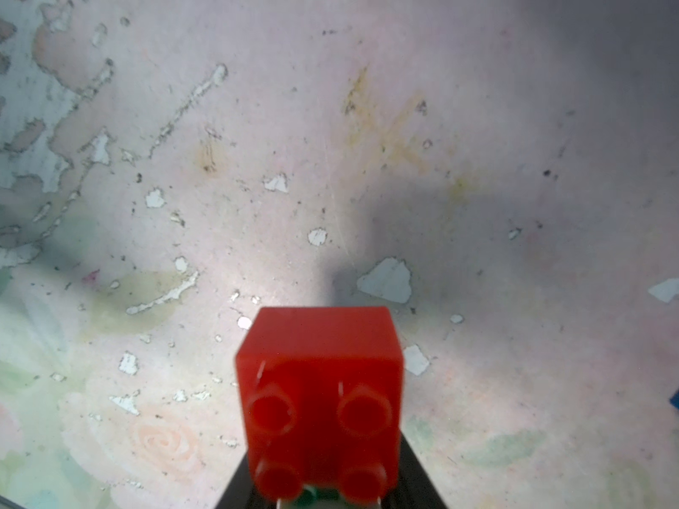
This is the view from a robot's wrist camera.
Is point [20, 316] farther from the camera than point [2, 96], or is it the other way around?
point [20, 316]

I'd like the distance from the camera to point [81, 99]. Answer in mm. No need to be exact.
99 mm

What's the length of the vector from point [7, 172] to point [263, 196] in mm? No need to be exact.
106 mm

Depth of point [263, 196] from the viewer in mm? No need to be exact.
107 mm

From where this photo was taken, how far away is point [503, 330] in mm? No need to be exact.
120 mm

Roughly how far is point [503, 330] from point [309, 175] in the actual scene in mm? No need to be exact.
96 mm

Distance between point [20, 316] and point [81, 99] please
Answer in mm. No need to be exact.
102 mm

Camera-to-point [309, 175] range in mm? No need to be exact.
105 mm

